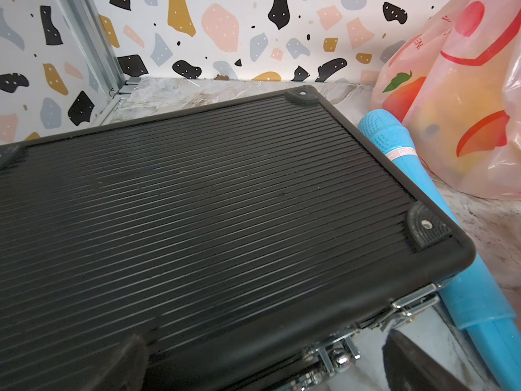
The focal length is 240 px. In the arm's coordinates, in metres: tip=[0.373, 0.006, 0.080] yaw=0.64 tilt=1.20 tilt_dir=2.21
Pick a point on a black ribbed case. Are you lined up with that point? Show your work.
Black ribbed case: at (167, 226)
Where the gripper would land if lowered straight down: (264, 349)
Error right in the image ≈ -0.057 m
Error up in the image ≈ 0.061 m
Image right, in the arm's axes = (cos(yaw), sin(yaw)) = (cos(0.64), sin(0.64)) = (0.802, 0.597)
Image up, in the arm's axes = (-sin(yaw), cos(yaw)) = (-0.597, 0.802)
Move = error right * image right + error up * image up = -0.057 * (0.802, 0.597) + 0.061 * (-0.597, 0.802) = (-0.082, 0.015) m
Target = tip + move = (0.373, 0.006) + (-0.082, 0.015) = (0.291, 0.021) m
Distance to move = sqrt((-0.082)^2 + 0.015^2) = 0.083 m
Lined up (within 0.02 m)? 0.083 >= 0.02, so no
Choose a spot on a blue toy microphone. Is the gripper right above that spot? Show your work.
Blue toy microphone: at (473, 289)
Where the gripper would land if lowered straight down: (264, 349)
Error right in the image ≈ 0.132 m
Error up in the image ≈ 0.039 m
Image right, in the arm's axes = (cos(yaw), sin(yaw)) = (cos(0.64), sin(0.64)) = (0.802, 0.597)
Image up, in the arm's axes = (-sin(yaw), cos(yaw)) = (-0.597, 0.802)
Move = error right * image right + error up * image up = 0.132 * (0.802, 0.597) + 0.039 * (-0.597, 0.802) = (0.083, 0.110) m
Target = tip + move = (0.373, 0.006) + (0.083, 0.110) = (0.456, 0.116) m
Distance to move = sqrt(0.083^2 + 0.110^2) = 0.138 m
Lined up (within 0.02 m)? 0.138 >= 0.02, so no
